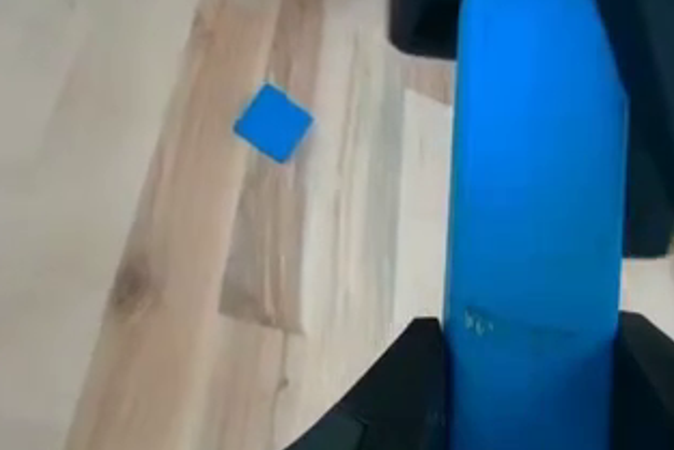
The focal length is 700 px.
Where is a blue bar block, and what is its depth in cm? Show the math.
Location: (532, 296)
Opposite edges: (448, 246), (622, 255)
Size in pixels = √((622 - 448)² + (255 - 246)²) = 174 px
True size ≈ 2.5 cm
Depth = focal length · true size / size in pixels = 700 · 2.5 / 174 = 10.1 cm
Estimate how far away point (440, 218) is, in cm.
40.7
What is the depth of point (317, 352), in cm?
32.3
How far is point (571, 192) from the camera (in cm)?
9.8
